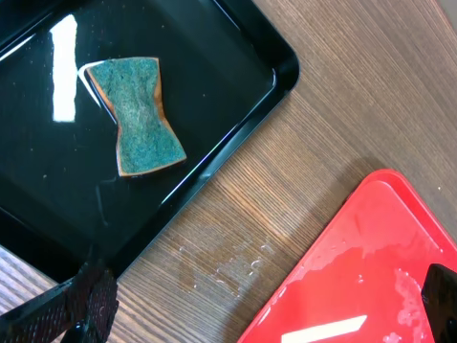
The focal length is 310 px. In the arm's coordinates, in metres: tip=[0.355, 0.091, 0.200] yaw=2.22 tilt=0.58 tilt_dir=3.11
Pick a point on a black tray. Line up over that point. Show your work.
Black tray: pixel (51, 202)
Spot straight below the gripper: (185, 207)
Gap right in the image ~ -0.104 m
Gap up in the image ~ 0.005 m
Image right, in the arm's axes = (cos(yaw), sin(yaw)) = (cos(2.22), sin(2.22)) = (-0.605, 0.797)
Image up, in the arm's axes = (-sin(yaw), cos(yaw)) = (-0.797, -0.605)
Move = gap right * image right + gap up * image up = -0.104 * (-0.605, 0.797) + 0.005 * (-0.797, -0.605) = (0.059, -0.086) m
New position = tip + move = (0.355, 0.091) + (0.059, -0.086) = (0.414, 0.005) m
Distance to move = sqrt(0.059**2 + (-0.086)**2) = 0.104 m
Lined up to begin with (within 0.02 m)? 0.104 >= 0.02, so no
